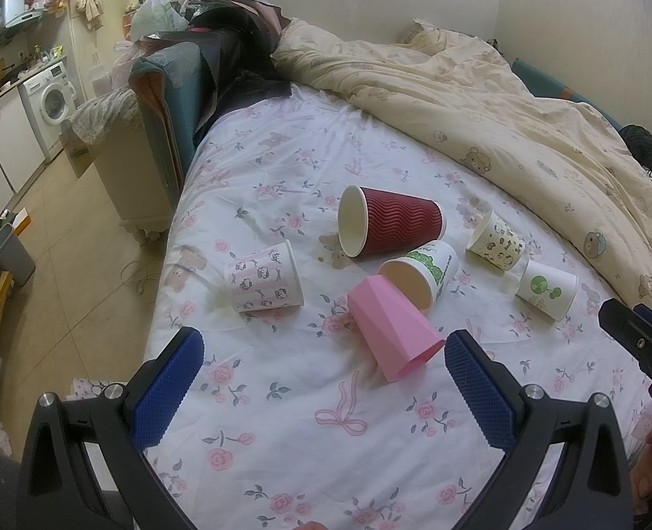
camera depth of pixel <375, 376> (centimeters):
26
estimated 3D distance, pixel <412, 307> to pixel <433, 141> (centimeters):
43
pixel <373, 341> observed depth (centimeters):
26
